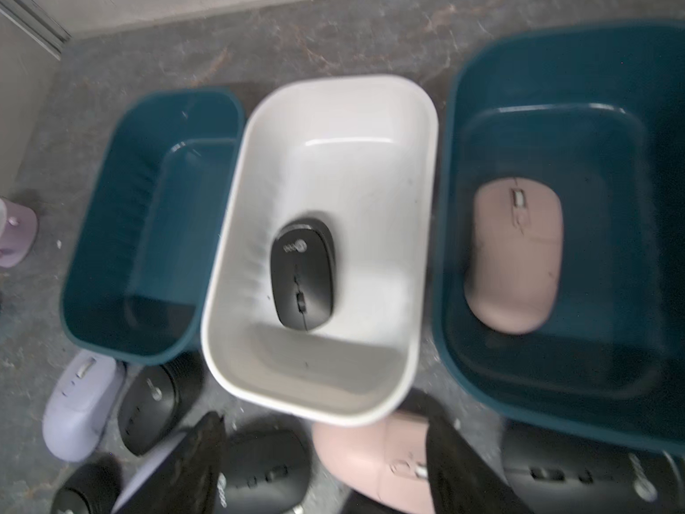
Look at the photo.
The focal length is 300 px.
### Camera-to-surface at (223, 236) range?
It's about 23.8 cm away.

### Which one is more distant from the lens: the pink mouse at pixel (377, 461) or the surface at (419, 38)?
The surface at (419, 38) is farther.

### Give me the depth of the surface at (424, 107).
Maybe 22.6 cm.

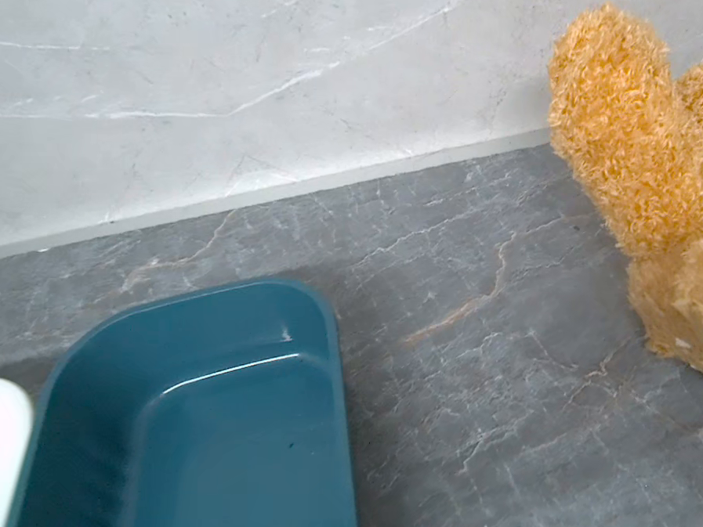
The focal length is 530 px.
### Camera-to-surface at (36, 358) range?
It's about 44.6 cm away.

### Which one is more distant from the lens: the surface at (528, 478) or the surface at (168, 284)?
The surface at (168, 284) is farther.

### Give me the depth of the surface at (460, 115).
Maybe 48.7 cm.

